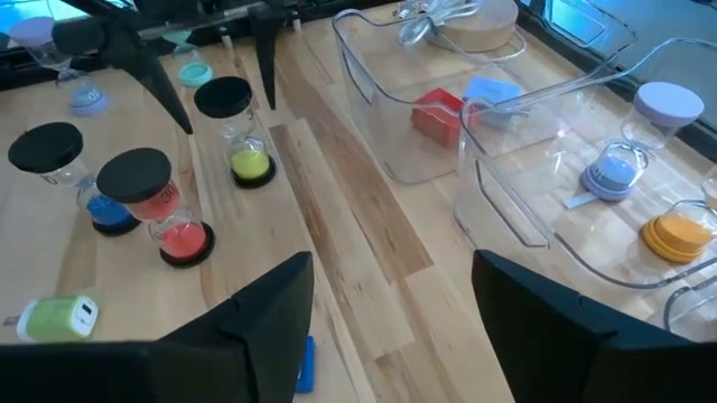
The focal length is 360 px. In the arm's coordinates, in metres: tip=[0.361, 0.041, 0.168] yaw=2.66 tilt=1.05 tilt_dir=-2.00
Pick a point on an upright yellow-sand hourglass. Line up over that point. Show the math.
Upright yellow-sand hourglass: pixel (249, 158)
Where the gripper would land: (403, 392)
Error right in the image ≈ -0.135 m
Error up in the image ≈ 0.196 m
Image right, in the arm's axes = (cos(yaw), sin(yaw)) = (cos(2.66), sin(2.66)) = (-0.886, 0.463)
Image up, in the arm's axes = (-sin(yaw), cos(yaw)) = (-0.463, -0.886)
Move = error right × image right + error up × image up = -0.135 × (-0.886, 0.463) + 0.196 × (-0.463, -0.886) = (0.029, -0.236) m
New position = tip + move = (0.361, 0.041) + (0.029, -0.236) = (0.390, -0.195) m
Length of the move = √(0.029² + (-0.236)²) = 0.238 m
Lined up already (within 0.02 m)? 0.238 ≥ 0.02, so no
